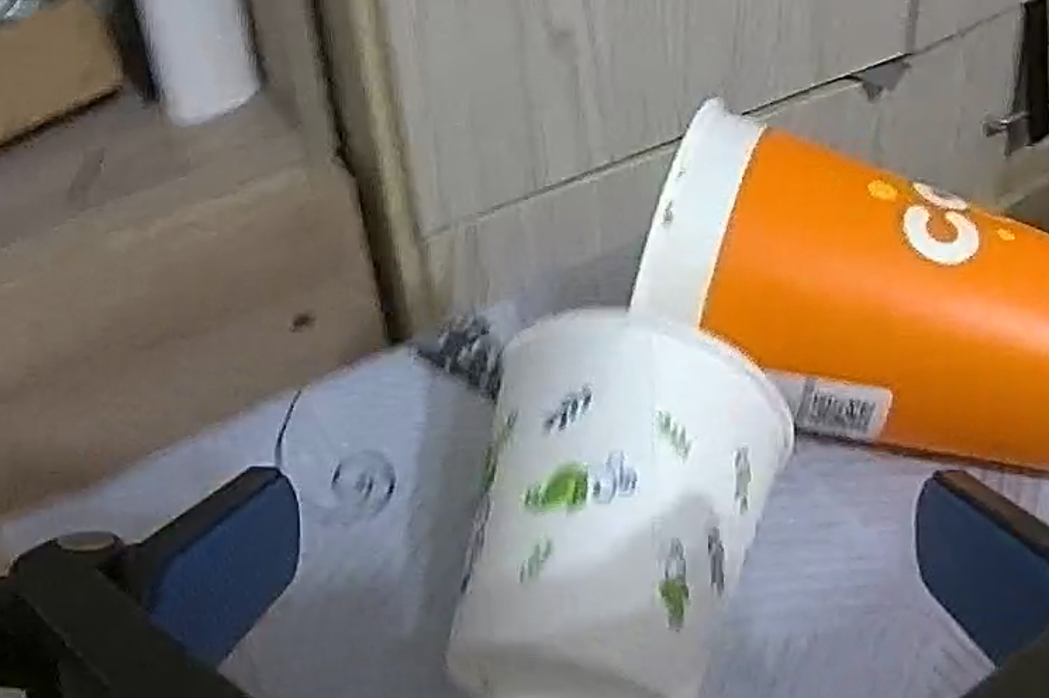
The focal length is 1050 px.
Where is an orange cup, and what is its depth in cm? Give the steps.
Pixel: (924, 322)
Edge pixels: (849, 438), (946, 195)
Size in the image = sqrt((946 - 849)^2 + (438 - 195)^2) = 262 px
True size: about 6.8 cm
Distance = focal length * true size / size in the image = 1050 * 6.8 / 262 = 27.3 cm
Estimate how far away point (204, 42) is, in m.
0.583
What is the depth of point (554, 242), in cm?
64.3
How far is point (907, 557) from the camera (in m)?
0.258
